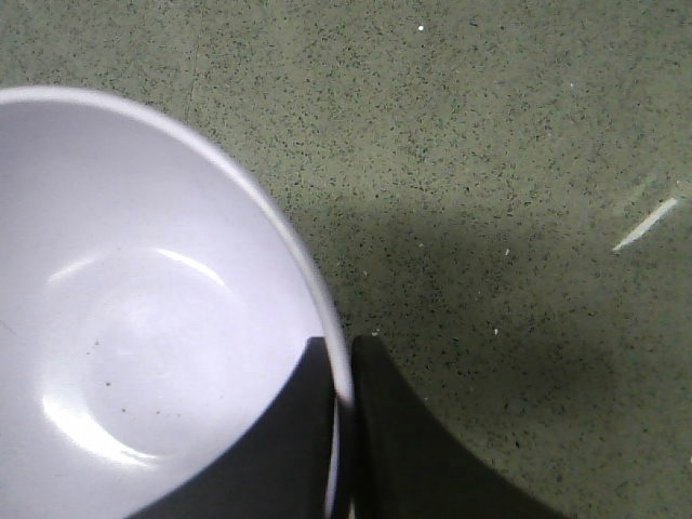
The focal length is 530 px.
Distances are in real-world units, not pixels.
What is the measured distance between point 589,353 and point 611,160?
0.422ft

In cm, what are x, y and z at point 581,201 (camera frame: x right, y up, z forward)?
(15.0, 2.6, 34.6)

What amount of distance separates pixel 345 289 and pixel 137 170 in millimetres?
202

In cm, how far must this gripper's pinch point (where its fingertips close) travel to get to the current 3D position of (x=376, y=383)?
2.7

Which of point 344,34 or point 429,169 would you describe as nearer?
point 429,169

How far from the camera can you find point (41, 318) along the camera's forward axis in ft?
0.529

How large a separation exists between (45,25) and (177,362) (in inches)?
14.51

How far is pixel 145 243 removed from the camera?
0.159 m

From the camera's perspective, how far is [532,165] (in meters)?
0.356

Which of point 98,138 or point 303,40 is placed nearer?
point 98,138

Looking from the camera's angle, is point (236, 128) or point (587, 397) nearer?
point (587, 397)

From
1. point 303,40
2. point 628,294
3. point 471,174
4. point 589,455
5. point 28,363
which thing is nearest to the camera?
point 28,363

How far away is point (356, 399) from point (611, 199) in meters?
0.303

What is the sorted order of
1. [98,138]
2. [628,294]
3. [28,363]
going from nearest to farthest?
1. [98,138]
2. [28,363]
3. [628,294]

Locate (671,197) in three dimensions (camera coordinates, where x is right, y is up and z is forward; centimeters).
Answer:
(20.6, 2.9, 34.4)

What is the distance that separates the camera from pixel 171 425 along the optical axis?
0.160m

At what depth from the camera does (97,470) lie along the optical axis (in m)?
0.157

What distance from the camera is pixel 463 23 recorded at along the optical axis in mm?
397

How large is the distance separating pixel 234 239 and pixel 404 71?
0.275 metres

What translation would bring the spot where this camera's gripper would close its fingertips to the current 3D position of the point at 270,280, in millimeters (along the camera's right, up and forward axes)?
(-21, 20, 27)

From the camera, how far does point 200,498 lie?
0.199 feet

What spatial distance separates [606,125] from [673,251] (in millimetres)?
93

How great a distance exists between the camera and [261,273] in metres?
0.148

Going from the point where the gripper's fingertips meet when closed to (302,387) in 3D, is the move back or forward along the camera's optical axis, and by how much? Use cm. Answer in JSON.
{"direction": "back", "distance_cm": 2.8}

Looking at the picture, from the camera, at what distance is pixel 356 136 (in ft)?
1.208

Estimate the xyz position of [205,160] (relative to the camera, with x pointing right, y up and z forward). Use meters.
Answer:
(-0.035, 0.021, 0.135)

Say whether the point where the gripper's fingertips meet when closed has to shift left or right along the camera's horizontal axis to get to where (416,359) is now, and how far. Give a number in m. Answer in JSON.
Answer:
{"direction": "right", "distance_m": 0.041}
